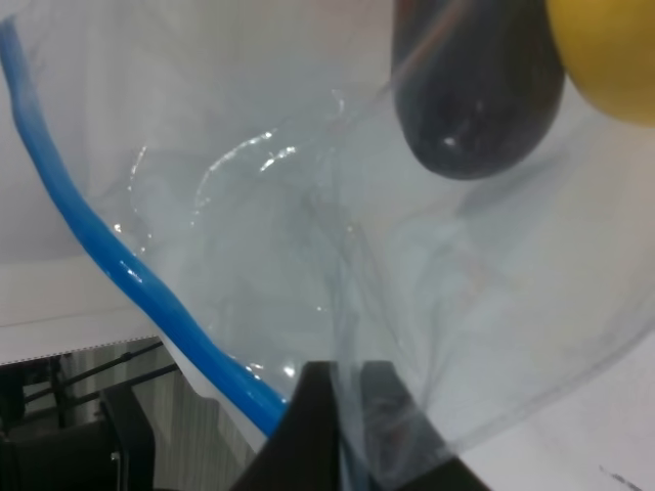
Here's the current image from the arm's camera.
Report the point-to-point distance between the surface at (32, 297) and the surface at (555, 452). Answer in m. 1.27 metres
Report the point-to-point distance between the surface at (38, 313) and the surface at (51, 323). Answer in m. 0.04 metres
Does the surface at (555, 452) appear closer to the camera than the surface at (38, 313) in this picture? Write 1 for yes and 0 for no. 1
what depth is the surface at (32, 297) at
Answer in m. 1.31 metres
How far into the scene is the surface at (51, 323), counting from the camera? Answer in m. 1.36 metres
